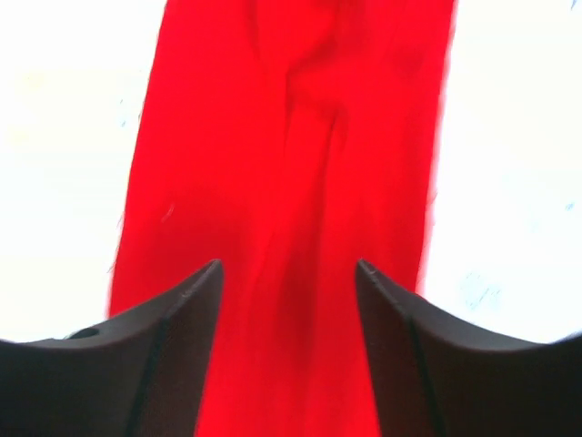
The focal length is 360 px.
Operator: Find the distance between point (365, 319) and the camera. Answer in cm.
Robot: 12.7 cm.
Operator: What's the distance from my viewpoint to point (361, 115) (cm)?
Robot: 28.2 cm.
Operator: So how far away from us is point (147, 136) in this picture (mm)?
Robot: 266 mm.
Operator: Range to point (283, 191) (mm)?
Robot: 274 mm.
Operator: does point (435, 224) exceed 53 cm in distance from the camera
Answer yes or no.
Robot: No.
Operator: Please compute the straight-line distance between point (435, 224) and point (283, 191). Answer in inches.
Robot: 5.0 in.
